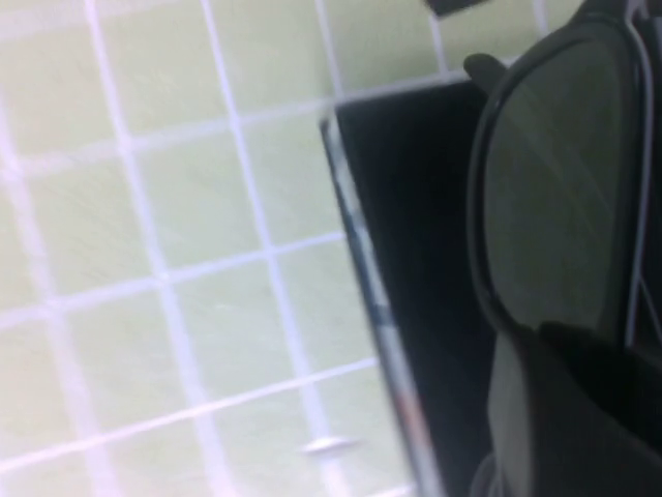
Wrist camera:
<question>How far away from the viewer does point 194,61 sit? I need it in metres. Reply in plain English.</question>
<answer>From the viewpoint of this photo, point 194,61 is 0.244 m away.</answer>
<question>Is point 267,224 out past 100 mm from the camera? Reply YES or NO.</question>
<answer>YES</answer>
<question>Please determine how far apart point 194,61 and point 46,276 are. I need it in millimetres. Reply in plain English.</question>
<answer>From point 194,61 to point 46,276 it is 99 mm.</answer>
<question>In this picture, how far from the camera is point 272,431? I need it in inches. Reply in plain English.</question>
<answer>Point 272,431 is at a depth of 9.3 in.</answer>
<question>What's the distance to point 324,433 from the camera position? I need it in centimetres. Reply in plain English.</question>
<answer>From the lens, point 324,433 is about 23.8 cm away.</answer>
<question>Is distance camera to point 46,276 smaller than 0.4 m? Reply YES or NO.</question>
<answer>YES</answer>
